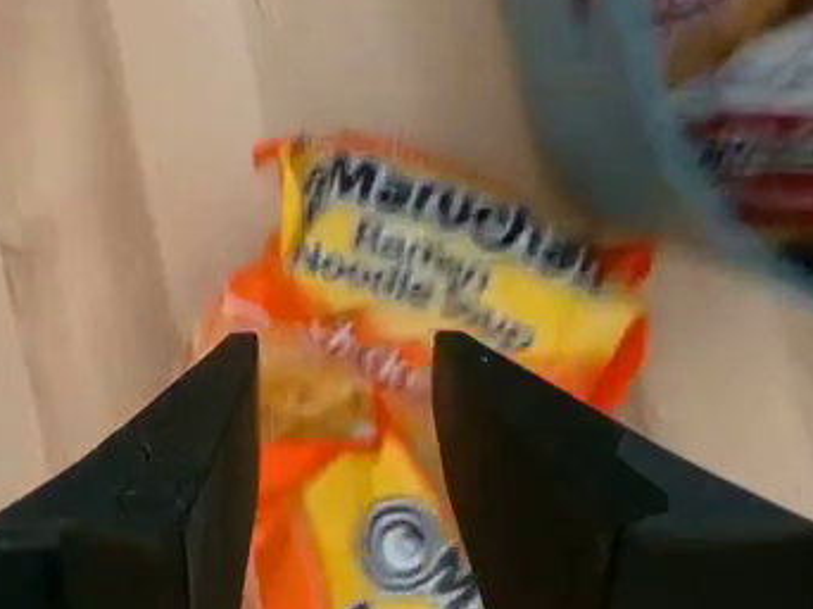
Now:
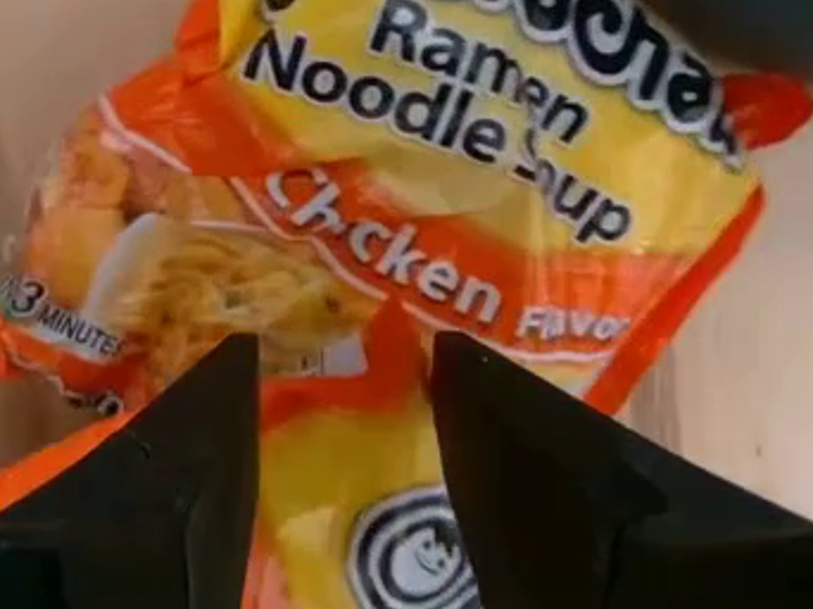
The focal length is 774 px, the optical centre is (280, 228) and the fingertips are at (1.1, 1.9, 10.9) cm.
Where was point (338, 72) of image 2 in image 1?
[338, 262]
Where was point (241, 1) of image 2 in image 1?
[289, 227]
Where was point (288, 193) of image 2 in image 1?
[323, 331]
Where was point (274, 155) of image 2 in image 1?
[313, 309]
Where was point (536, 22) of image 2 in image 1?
[446, 227]
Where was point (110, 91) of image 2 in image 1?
[227, 279]
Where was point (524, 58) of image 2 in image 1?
[441, 246]
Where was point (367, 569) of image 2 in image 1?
[369, 554]
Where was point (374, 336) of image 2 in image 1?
[375, 416]
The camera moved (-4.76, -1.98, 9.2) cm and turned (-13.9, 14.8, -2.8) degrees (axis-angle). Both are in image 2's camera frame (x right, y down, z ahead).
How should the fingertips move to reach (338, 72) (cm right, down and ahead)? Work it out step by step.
Same point in image 1: (338, 262)
Lens distortion: small
Without the rotation = (338, 262) rotated by (13.9, -14.8, 2.8) degrees = (138, 68)
Parallax in x = 138 - 338 = -200 px
Pixels from centre = 138 - 280 = -142 px
Depth = (focal length · move right - pixels from centre · move ahead) / parallax = (774 · (-4.76) - (-142) · 9.2) / (-200) = (-3684.24 - (-1306.4)) / (-200) = -2377.84 / (-200) = 11.9 cm
Right of the camera = (x - centre x) · depth / focal length = (338 - 280) · 11.9 / 774 = 0.9 cm
Down from the camera = (y - centre y) · depth / focal length = (72 - 228) · 11.9 / 774 = -2.4 cm
From the fingertips = (right, down, depth) - fingertips = (0.9, -2.4, 11.9) - (1.1, 1.9, 10.9) = (-0.2, -4.3, 1.0) cm
Between the fingers? no
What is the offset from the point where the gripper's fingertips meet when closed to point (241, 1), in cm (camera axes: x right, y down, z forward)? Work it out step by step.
Same point in image 1: (289, 227)
Lens distortion: small
Without the rotation = (289, 227) rotated by (13.9, -14.8, 2.8) degrees = (86, 27)
Parallax in x = 86 - 241 = -155 px
Pixels from centre = 86 - 280 = -194 px
Depth = (focal length · move right - pixels from centre · move ahead) / parallax = (774 · (-4.76) - (-194) · 9.2) / (-155) = (-3684.24 - (-1784.8)) / (-155) = -1899.44 / (-155) = 12.3 cm
Right of the camera = (x - centre x) · depth / focal length = (241 - 280) · 12.3 / 774 = -0.6 cm
Down from the camera = (y - centre y) · depth / focal length = (1 - 228) · 12.3 / 774 = -3.6 cm
From the fingertips = (right, down, depth) - fingertips = (-0.6, -3.6, 12.3) - (1.1, 1.9, 10.9) = (-1.7, -5.5, 1.4) cm
Between the fingers? no
